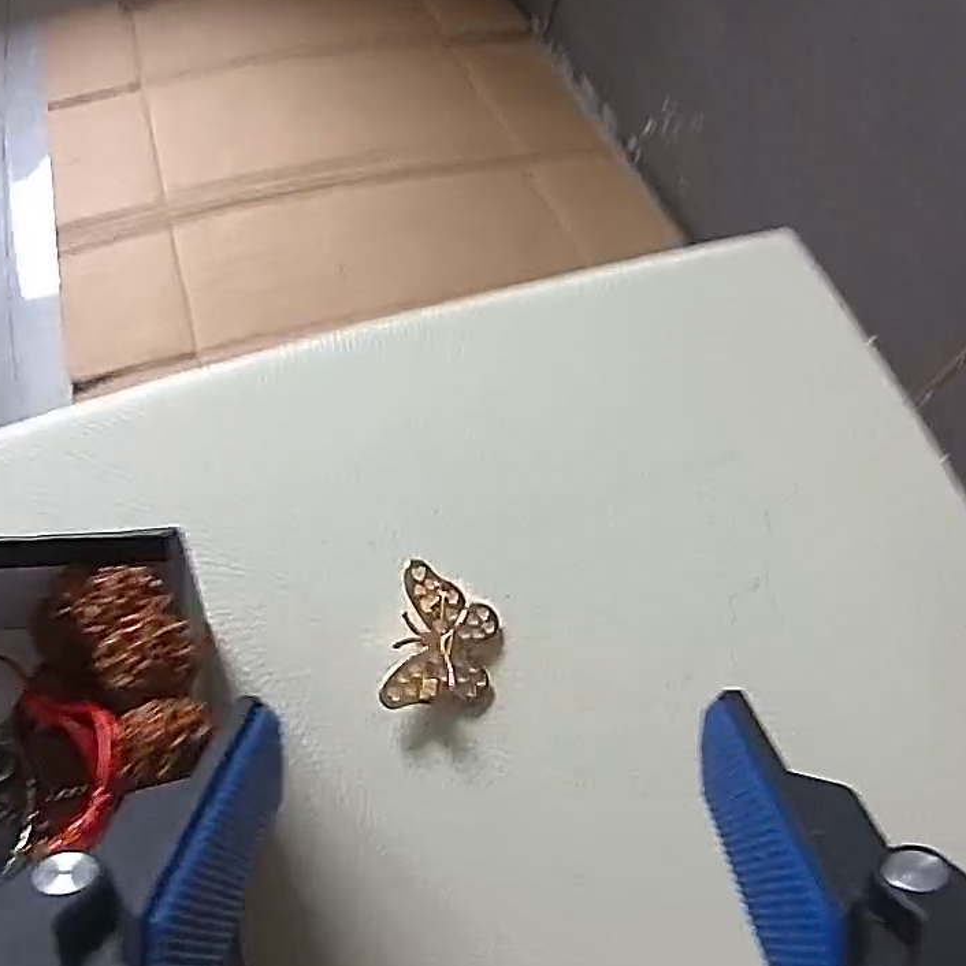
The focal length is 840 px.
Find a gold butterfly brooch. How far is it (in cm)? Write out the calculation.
Pixel: (441, 656)
Endpoints: (433, 706), (458, 585)
Apparent span = sqrt((458 - 433)^2 + (706 - 585)^2) = 124 px
Physical span ≈ 3.4 cm
Depth = focal length * physical span / apparent span = 840 * 3.4 / 124 = 23.0 cm
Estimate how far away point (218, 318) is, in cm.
80.3
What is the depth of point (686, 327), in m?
0.30
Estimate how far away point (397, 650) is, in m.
0.23
